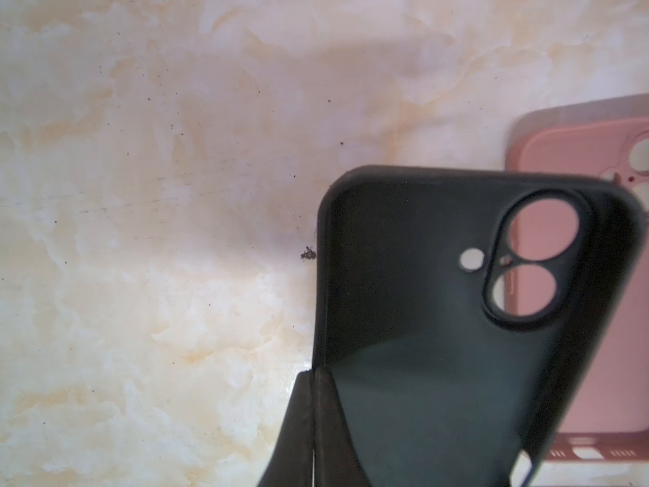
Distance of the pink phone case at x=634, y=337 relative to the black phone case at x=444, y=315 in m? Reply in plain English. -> The distance separating the black phone case at x=444, y=315 and the pink phone case at x=634, y=337 is roughly 0.110 m.
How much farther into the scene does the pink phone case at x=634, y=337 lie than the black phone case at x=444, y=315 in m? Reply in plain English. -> Relative to the camera, the pink phone case at x=634, y=337 is deeper than the black phone case at x=444, y=315 by 0.036 m.
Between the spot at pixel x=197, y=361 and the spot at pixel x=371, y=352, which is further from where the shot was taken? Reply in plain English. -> Comparing the spot at pixel x=197, y=361 and the spot at pixel x=371, y=352, the more distant object is the spot at pixel x=197, y=361.
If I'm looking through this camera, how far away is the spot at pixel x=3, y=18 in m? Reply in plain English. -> The camera sees the spot at pixel x=3, y=18 at a depth of 0.126 m.
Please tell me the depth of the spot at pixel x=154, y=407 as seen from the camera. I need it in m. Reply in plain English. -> The spot at pixel x=154, y=407 appears at a camera distance of 0.160 m.
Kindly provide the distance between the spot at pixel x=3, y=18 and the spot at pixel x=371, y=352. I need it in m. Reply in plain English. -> distance from the spot at pixel x=3, y=18 to the spot at pixel x=371, y=352 is roughly 0.234 m
